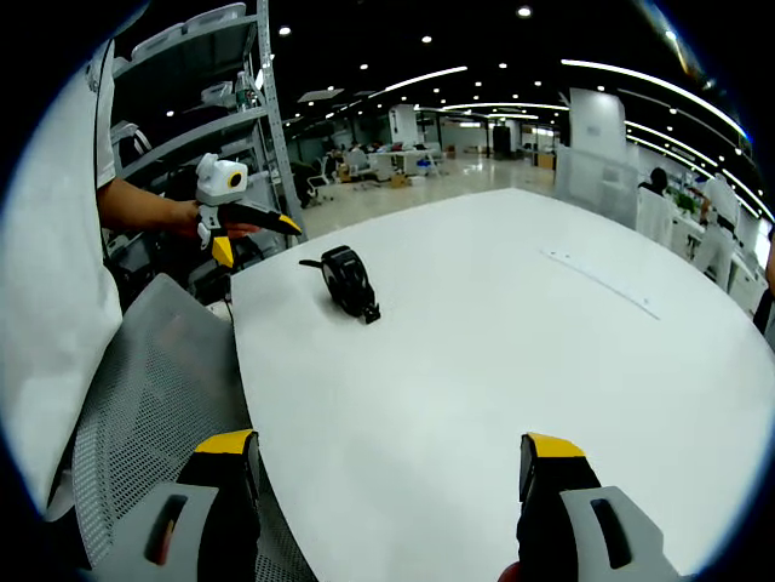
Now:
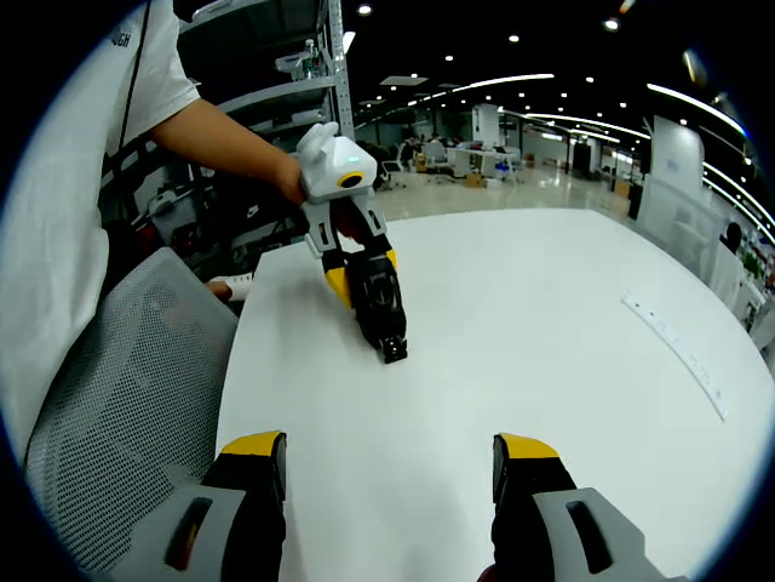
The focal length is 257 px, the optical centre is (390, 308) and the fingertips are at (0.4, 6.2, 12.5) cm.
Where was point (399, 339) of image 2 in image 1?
[372, 305]
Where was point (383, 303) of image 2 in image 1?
[357, 280]
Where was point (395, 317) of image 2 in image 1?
[366, 290]
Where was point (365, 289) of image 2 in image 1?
[341, 273]
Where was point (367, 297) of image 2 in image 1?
[344, 278]
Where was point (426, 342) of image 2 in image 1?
[390, 328]
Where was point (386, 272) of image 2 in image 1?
[354, 259]
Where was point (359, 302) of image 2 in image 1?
[337, 285]
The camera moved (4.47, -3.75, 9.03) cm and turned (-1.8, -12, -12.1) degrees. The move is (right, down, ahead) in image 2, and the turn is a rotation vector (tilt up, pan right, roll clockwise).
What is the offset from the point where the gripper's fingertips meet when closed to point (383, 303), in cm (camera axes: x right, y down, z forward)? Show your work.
Same point in image 1: (357, 280)
Lens distortion: small
Corrected for the turn = (357, 280) rotated by (1.8, 12, 12.1) degrees = (418, 271)
Shift in x = 418 - 383 = 35 px
Pixels from centre = 418 - 390 = 28 px
Depth = (focal length · move right - pixels from centre · move ahead) / shift = (257 · 4.47 - 28 · 9.03) / 35 = (1148.79 - 252.84) / 35 = 895.95 / 35 = 25.6 cm
Right of the camera = (x - centre x) · depth / focal length = (383 - 390) · 25.6 / 257 = -0.7 cm
Down from the camera = (y - centre y) · depth / focal length = (303 - 308) · 25.6 / 257 = -0.5 cm
Offset = (right, down, depth) - fingertips = (-0.7, -0.5, 25.6) - (0.4, 6.2, 12.5) = (-1.1, -6.7, 13.1) cm
Would the fingertips close on that exact spot? no
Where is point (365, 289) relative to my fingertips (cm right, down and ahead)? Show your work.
Same point in image 1: (341, 273)
Lens distortion: small
Corrected for the turn = (341, 273) rotated by (1.8, 12, 12.1) degrees = (404, 262)
Shift in x = 404 - 365 = 39 px
Pixels from centre = 404 - 390 = 14 px
Depth = (focal length · move right - pixels from centre · move ahead) / shift = (257 · 4.47 - 14 · 9.03) / 39 = (1148.79 - 126.42) / 39 = 1022.37 / 39 = 26.2 cm
Right of the camera = (x - centre x) · depth / focal length = (365 - 390) · 26.2 / 257 = -2.5 cm
Down from the camera = (y - centre y) · depth / focal length = (289 - 308) · 26.2 / 257 = -1.9 cm
Offset = (right, down, depth) - fingertips = (-2.5, -1.9, 26.2) - (0.4, 6.2, 12.5) = (-2.9, -8.1, 13.7) cm
Would the fingertips close on that exact spot? no
